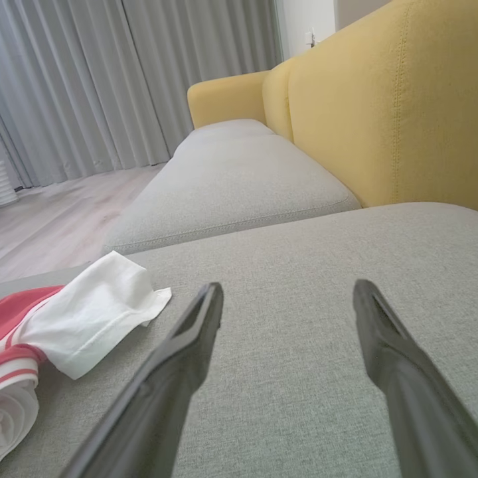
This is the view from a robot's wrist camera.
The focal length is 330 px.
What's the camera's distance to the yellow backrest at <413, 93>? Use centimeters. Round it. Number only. 54
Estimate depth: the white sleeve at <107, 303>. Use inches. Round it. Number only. 11
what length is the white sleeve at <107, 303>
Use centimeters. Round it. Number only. 11
